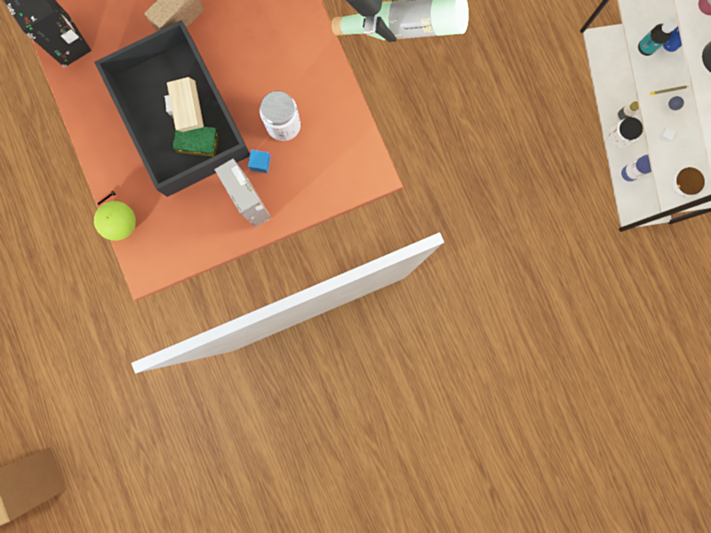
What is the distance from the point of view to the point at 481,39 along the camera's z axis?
224.9 centimetres

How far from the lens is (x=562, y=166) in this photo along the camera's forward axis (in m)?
2.208

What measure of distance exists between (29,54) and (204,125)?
4.262ft

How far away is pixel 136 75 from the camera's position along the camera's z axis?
1.368m

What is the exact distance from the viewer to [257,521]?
209.8cm

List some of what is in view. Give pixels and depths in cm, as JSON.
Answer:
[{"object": "block", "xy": [185, 104], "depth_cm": 128.1}]

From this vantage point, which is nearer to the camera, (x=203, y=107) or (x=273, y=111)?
(x=273, y=111)

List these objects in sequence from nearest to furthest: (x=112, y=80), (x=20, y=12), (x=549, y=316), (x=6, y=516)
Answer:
(x=20, y=12), (x=112, y=80), (x=6, y=516), (x=549, y=316)

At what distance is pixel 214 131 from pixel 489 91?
1.235 m

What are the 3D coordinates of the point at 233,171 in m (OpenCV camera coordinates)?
(-0.227, -0.176, 1.168)

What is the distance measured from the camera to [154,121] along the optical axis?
1359 mm

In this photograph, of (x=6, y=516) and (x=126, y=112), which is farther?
(x=6, y=516)

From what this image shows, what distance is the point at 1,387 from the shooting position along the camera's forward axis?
213.8cm

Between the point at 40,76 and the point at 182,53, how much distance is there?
1.158 metres

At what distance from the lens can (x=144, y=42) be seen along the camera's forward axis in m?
1.301

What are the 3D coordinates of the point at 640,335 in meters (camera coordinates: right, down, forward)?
(0.974, 0.236, 2.154)

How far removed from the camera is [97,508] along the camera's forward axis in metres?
2.102

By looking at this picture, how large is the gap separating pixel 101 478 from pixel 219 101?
1450 millimetres
